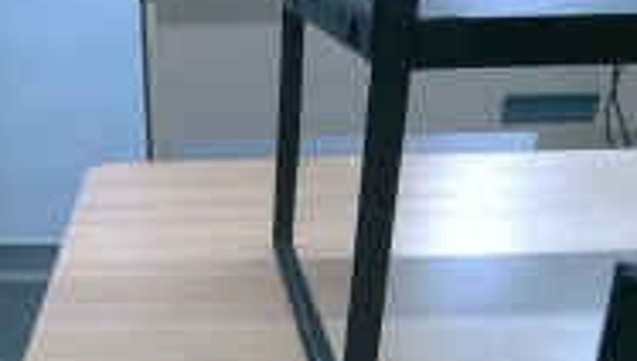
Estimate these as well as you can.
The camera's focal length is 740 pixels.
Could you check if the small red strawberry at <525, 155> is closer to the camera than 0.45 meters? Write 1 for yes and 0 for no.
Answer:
I'd need a view that shows the small red strawberry, and this one doesn't.
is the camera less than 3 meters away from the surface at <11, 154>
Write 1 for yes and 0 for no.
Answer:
1
